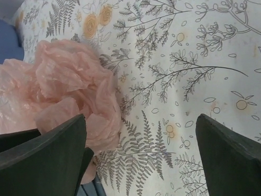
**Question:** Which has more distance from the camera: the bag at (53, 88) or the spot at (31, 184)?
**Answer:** The bag at (53, 88), it's more distant.

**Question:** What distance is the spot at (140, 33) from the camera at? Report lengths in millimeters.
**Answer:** About 268 mm.

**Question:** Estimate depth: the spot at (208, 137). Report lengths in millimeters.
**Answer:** 122 mm.

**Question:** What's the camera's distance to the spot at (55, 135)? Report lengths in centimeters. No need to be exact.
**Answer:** Estimated at 11 cm.

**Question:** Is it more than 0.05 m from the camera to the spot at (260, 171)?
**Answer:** Yes

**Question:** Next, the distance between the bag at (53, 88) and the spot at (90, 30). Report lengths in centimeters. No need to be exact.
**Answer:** They're about 11 cm apart.

